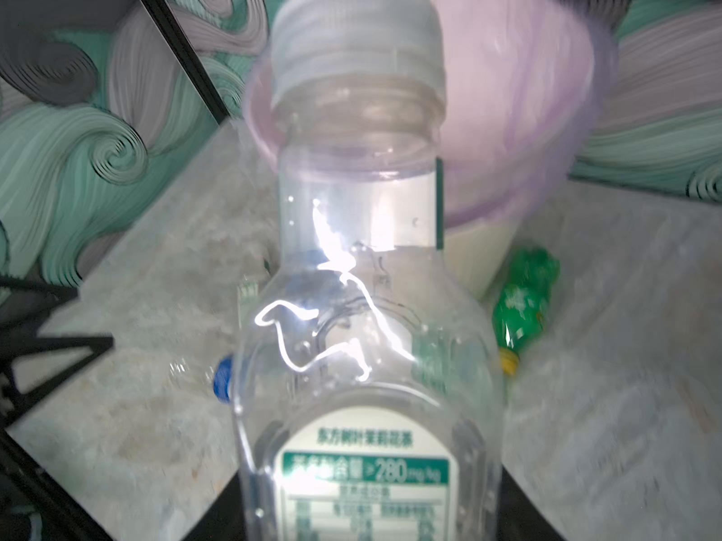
For the point at (224, 442) versus the point at (541, 493), the deeper object is the point at (224, 442).
For the point at (87, 103) versus the point at (125, 485), the deeper object is the point at (87, 103).
Straight-line distance, the point at (224, 442) to the point at (541, 493): 391 millimeters.
The point at (674, 138) lies at roughly 428 millimeters from the camera.
The point at (644, 281) sits 412 millimeters from the camera.
Relative to the camera, the point at (190, 472) sits at a depth of 412 millimeters.
